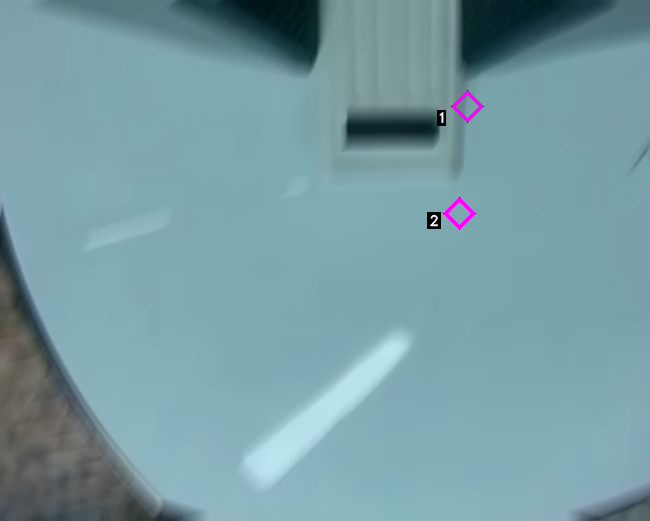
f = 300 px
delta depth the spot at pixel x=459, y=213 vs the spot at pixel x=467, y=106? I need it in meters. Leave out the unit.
0.021
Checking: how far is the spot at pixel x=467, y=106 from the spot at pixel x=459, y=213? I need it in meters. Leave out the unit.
0.049
